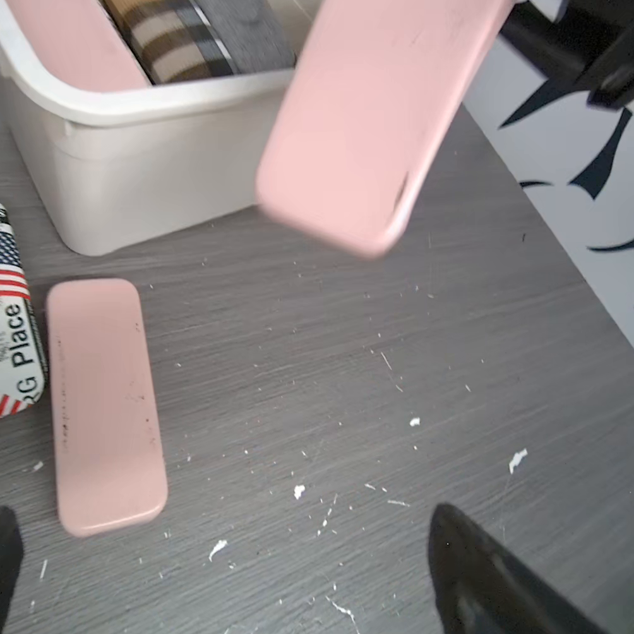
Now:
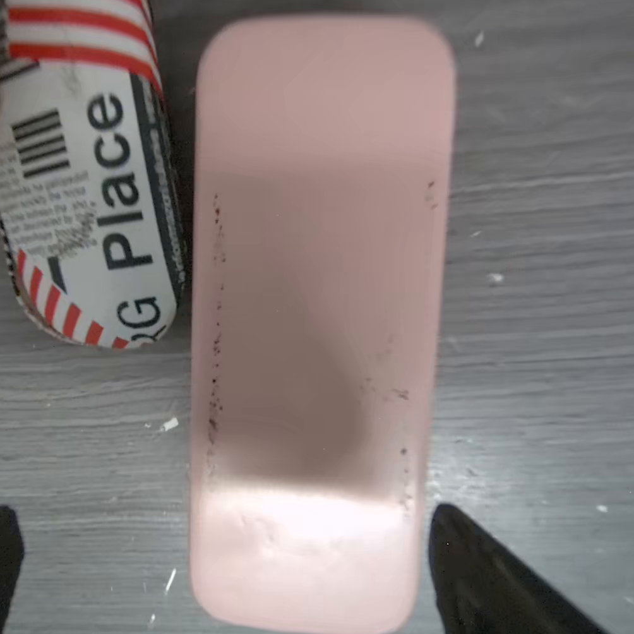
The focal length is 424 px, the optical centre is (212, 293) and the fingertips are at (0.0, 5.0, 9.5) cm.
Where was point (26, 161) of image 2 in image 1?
out of view
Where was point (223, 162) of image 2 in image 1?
[61, 326]
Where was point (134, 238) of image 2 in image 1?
[25, 353]
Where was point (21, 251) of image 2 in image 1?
out of view
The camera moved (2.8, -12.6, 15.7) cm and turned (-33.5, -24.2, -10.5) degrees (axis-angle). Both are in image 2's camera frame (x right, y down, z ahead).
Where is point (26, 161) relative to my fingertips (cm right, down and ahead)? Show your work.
Same point in image 1: out of view, so can't triangulate
Depth by eye ≈ 11.0 cm
Right of the camera ≈ -4.9 cm
Down from the camera ≈ -3.2 cm
From the fingertips = (right, down, depth) − fingertips = (-4.9, -3.2, 11.0) − (0.0, 5.0, 9.5) = (-4.9, -8.2, 1.5) cm
Between the fingers? no
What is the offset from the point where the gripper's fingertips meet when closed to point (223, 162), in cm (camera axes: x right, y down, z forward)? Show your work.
Same point in image 1: (61, 326)
Lens distortion: small, but non-square pixels can throw off triangulation
Depth by eye ≈ 10.4 cm
Right of the camera ≈ 0.3 cm
Down from the camera ≈ -3.0 cm
From the fingertips = (right, down, depth) − fingertips = (0.3, -3.0, 10.4) − (0.0, 5.0, 9.5) = (0.3, -8.0, 0.9) cm
Between the fingers? no
